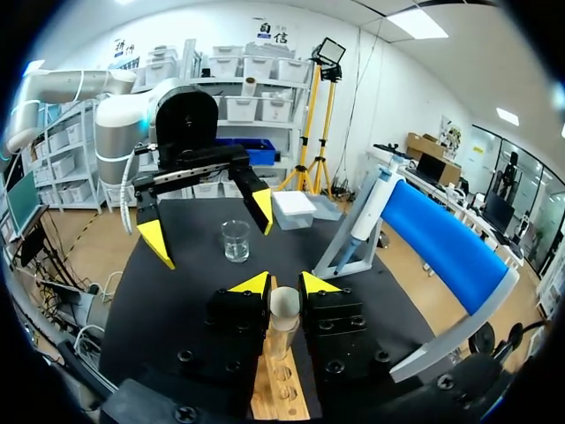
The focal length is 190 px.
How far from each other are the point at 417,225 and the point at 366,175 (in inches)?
109.50

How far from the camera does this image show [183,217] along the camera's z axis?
54.1cm

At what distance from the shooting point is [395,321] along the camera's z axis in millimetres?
298

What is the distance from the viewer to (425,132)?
2673 millimetres

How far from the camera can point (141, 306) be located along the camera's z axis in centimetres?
25.5

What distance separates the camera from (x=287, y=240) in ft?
1.69

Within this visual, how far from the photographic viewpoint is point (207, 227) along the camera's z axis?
1.710ft

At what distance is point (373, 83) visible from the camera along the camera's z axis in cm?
205.3

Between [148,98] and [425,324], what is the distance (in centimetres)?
73.0

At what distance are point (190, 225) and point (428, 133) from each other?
4109mm

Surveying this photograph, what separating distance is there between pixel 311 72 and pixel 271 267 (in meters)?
1.78

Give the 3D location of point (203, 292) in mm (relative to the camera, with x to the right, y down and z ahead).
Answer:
(-173, 179, 331)

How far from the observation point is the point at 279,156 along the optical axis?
1903mm

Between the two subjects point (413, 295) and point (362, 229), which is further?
point (413, 295)

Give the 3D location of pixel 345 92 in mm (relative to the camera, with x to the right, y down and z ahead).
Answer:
(787, -1525, 2054)

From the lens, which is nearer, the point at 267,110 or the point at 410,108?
the point at 267,110

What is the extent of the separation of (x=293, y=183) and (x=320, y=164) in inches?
14.91

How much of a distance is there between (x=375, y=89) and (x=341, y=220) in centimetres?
255.8

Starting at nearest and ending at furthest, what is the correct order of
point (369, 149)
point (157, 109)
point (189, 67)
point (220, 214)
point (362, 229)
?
1. point (157, 109)
2. point (362, 229)
3. point (220, 214)
4. point (189, 67)
5. point (369, 149)

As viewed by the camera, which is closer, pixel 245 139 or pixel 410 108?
pixel 245 139

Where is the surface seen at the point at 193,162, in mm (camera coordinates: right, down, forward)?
(-98, -47, 175)

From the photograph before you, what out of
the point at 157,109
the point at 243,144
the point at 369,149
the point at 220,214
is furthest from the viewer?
the point at 369,149

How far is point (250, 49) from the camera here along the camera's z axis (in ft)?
5.05
